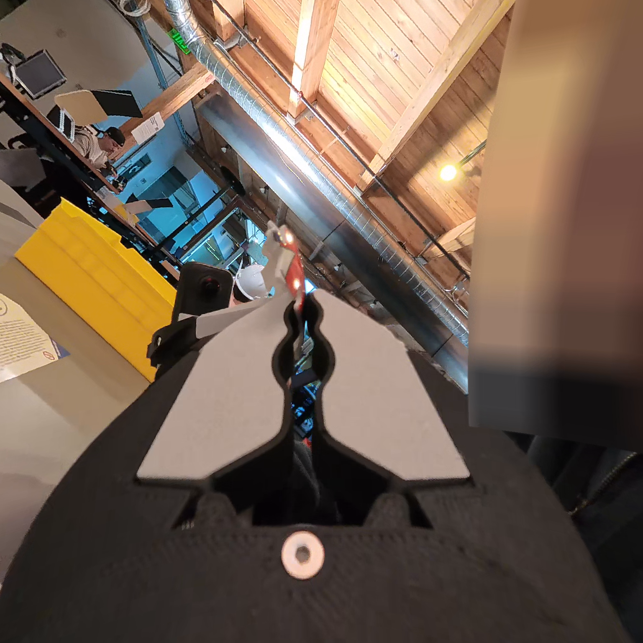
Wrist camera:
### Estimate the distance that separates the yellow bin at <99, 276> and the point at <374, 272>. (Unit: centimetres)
425.4 centimetres

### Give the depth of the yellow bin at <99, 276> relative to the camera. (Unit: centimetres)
46.0 centimetres

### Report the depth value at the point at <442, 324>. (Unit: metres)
4.584 metres

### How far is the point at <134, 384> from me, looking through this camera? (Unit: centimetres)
43.6 centimetres

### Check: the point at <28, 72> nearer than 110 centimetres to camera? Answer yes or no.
No

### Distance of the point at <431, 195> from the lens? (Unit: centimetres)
390.9 centimetres

